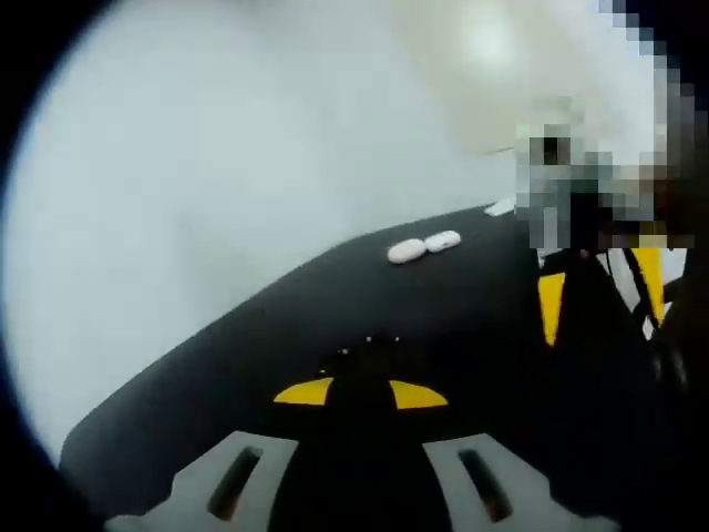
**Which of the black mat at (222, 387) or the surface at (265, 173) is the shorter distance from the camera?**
the black mat at (222, 387)

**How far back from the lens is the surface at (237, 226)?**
about 56.6 cm

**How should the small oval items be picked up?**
Grip them gently one at a time, since they are small and could roll or slip away.

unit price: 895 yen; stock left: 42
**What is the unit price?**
The unit price is 895 yen.

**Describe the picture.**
A gripper with grey and yellow parts points at two small, pale, pill-shaped objects lying close together on a dark surface, with a whitish area beyond and a pixelated patch on the right.

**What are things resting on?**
They are on a flat black surface next to a whitish area.

